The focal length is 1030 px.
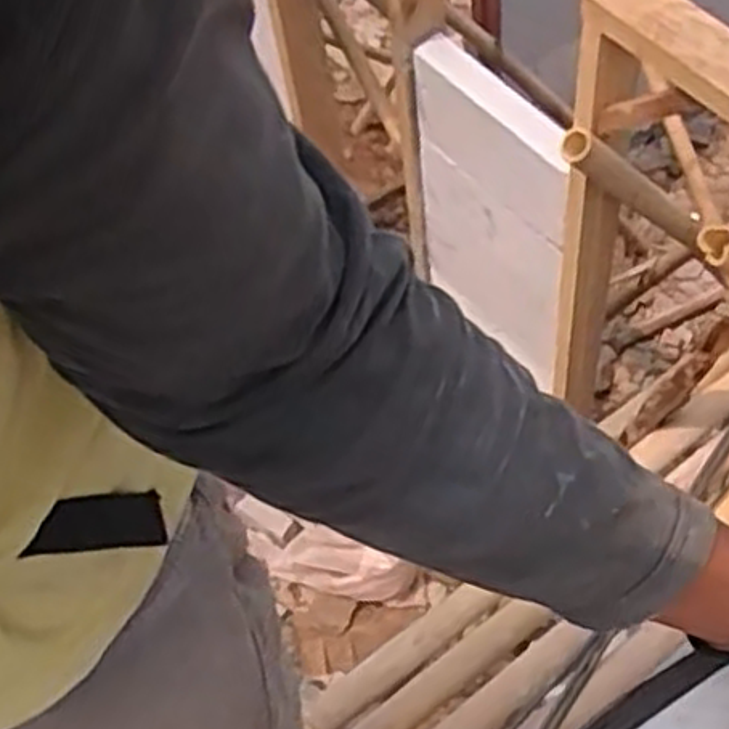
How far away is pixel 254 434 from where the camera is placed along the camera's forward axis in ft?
1.101

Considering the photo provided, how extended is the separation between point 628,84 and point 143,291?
164.8 centimetres

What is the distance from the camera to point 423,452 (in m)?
0.350

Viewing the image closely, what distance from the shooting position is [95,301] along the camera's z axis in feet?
0.862

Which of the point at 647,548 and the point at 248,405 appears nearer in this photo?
the point at 248,405

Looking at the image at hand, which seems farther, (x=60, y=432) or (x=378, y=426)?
(x=60, y=432)

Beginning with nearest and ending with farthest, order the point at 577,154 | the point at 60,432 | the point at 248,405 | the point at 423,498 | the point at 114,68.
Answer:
the point at 114,68 → the point at 248,405 → the point at 423,498 → the point at 60,432 → the point at 577,154

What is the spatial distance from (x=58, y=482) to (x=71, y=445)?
0.060 feet

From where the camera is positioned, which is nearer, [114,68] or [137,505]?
[114,68]

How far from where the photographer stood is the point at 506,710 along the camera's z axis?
1259 millimetres

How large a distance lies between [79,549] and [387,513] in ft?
0.483

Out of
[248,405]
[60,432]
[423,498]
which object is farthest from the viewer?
[60,432]

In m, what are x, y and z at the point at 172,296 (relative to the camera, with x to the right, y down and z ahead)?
(-0.045, -0.015, 0.264)

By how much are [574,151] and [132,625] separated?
1.476 m

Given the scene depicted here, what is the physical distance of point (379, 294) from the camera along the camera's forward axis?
1.099 feet

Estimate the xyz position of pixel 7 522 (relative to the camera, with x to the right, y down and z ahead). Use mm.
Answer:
(-136, 63, 421)

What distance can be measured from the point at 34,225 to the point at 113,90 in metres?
0.038

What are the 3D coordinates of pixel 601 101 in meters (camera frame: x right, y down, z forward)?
(0.411, -0.444, 1.826)

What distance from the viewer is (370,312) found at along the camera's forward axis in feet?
1.090

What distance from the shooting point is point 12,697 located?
0.448 meters

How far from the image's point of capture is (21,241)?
0.785ft

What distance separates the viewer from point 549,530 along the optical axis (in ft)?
1.219
